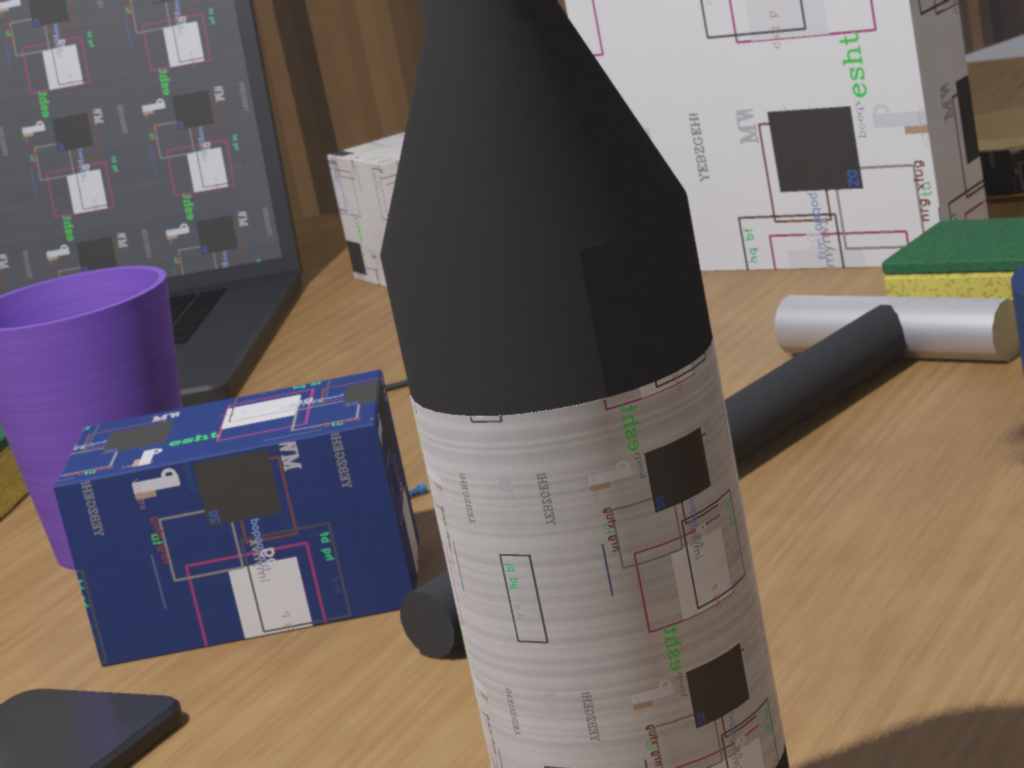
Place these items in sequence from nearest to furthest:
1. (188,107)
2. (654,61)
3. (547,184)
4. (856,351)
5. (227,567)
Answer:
(547,184) < (227,567) < (856,351) < (654,61) < (188,107)

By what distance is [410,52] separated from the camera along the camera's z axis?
4.730 meters

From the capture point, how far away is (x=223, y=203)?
4.491 ft

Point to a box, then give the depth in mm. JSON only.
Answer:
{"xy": [240, 518], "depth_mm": 832}

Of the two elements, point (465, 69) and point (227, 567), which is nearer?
point (465, 69)

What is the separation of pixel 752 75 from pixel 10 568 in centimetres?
45.1

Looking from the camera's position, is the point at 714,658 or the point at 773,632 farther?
the point at 773,632

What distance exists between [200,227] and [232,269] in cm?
3.1

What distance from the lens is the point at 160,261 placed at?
4.519 ft

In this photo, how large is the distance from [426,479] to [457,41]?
1.536ft

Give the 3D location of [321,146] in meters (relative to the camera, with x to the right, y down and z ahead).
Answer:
(-0.384, -0.479, 4.636)

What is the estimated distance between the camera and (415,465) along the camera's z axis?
39.55 inches

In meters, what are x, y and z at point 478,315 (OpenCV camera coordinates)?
(-0.008, -0.016, 0.529)

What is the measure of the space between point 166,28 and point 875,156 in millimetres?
452

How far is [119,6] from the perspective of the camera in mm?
1362

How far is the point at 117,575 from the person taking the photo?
838 mm

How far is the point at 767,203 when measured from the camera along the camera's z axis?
118.8cm

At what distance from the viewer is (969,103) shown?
1.160 m
